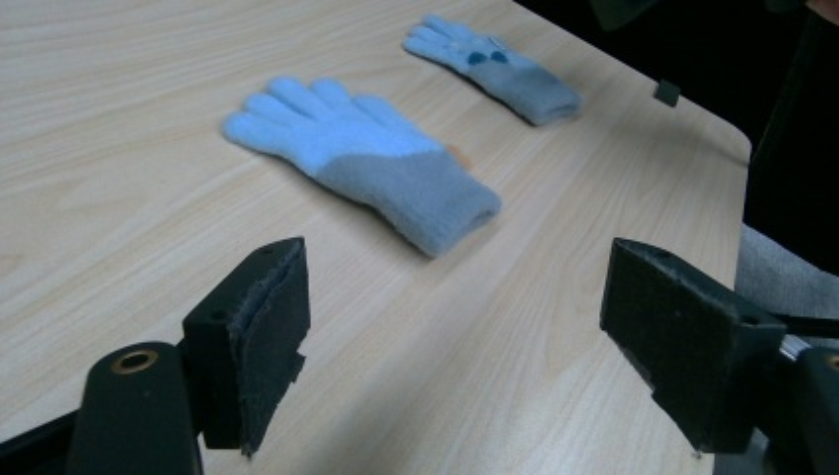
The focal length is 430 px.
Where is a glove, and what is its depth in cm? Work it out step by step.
Location: (345, 137)
Endpoints: (259, 93), (485, 223)
Size in the image = √((485 - 259)² + (223 - 93)²) = 261 px
Real size ≈ 13.4 cm
Depth = focal length · real size / size in the image = 430 · 13.4 / 261 = 22.1 cm
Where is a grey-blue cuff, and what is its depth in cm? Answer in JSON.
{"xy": [436, 202], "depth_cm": 18.5}
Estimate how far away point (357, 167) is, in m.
0.189
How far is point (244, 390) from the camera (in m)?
0.066
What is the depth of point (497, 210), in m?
0.206
